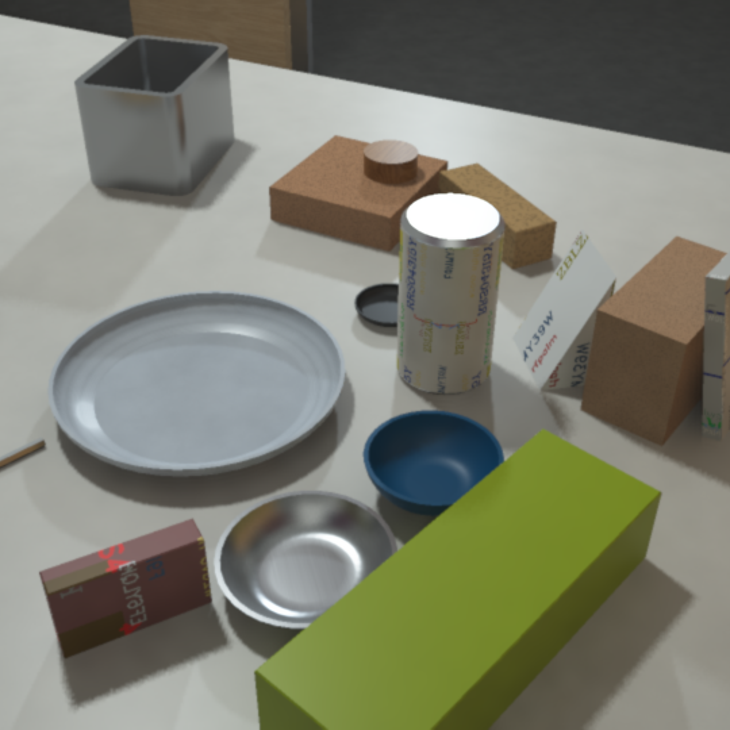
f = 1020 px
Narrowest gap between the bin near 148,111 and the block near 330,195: 3.5 inches
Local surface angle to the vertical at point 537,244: 0 deg
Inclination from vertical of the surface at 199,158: 0 deg
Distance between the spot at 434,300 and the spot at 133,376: 8.5 inches
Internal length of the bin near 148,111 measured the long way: 4.7 inches
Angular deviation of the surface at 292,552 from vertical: 90 deg
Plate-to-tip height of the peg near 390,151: 0.8 inches
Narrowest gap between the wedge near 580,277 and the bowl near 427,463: 3.4 inches
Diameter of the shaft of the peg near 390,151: 1.9 inches
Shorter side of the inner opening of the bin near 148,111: 3.3 inches
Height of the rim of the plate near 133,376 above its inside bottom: 0.7 inches
